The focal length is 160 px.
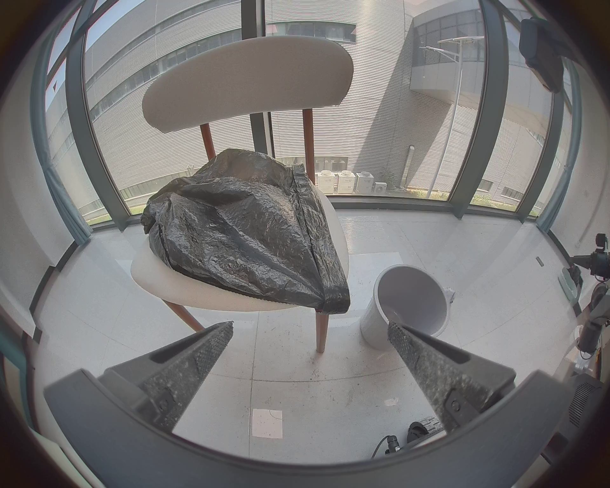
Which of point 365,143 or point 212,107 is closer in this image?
point 212,107

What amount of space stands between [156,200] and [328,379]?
0.64 meters

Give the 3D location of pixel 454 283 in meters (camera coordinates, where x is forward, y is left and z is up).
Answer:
(0.681, -0.792, -0.205)

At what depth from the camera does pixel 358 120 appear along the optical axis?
2.538ft

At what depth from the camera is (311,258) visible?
181 millimetres

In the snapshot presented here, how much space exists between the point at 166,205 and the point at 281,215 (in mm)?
190

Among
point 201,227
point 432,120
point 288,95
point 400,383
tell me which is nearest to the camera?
point 201,227

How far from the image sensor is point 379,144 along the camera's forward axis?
86.2cm

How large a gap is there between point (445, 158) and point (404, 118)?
45.5 centimetres

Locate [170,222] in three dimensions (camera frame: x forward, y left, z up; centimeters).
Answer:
(17.8, 17.6, 2.9)

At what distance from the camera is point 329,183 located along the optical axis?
3.409 ft

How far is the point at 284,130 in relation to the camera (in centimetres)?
80.8

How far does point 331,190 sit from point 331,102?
2.674ft

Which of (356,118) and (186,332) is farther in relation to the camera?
(356,118)

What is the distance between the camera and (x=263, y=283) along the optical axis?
162mm

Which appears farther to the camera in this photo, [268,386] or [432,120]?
[432,120]

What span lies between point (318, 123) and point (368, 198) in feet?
1.96

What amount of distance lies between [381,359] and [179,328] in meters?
0.77

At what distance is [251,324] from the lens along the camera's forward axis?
566 millimetres

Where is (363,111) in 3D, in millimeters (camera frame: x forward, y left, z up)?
(736, -326, 741)

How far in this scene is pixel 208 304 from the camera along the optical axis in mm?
180

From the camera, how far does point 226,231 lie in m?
0.22

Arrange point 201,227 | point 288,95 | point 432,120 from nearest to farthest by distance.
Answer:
1. point 201,227
2. point 288,95
3. point 432,120
